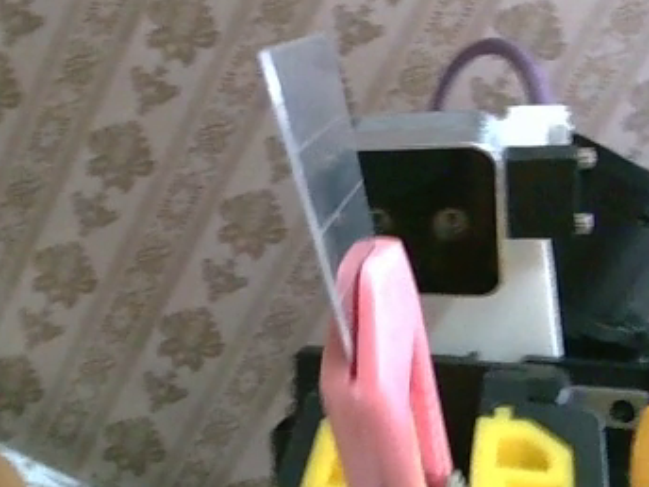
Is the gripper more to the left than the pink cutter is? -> yes
